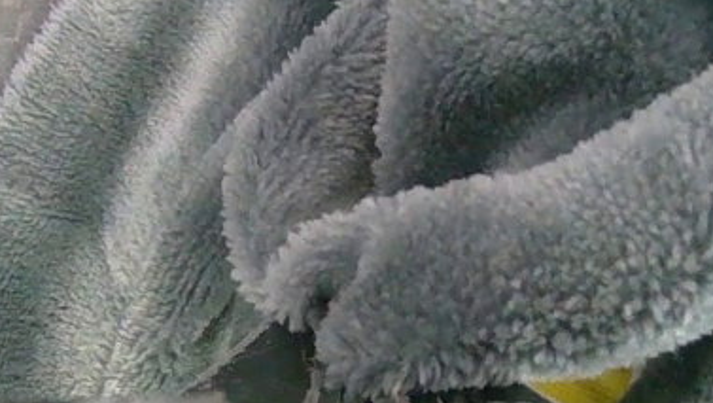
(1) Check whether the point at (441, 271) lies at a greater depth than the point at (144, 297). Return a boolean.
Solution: False
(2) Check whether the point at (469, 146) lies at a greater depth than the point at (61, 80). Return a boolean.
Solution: False
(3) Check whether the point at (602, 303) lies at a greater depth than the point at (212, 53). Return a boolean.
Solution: False
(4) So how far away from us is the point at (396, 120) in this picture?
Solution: 10.4 cm
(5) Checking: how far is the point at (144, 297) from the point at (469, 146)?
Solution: 7.1 cm
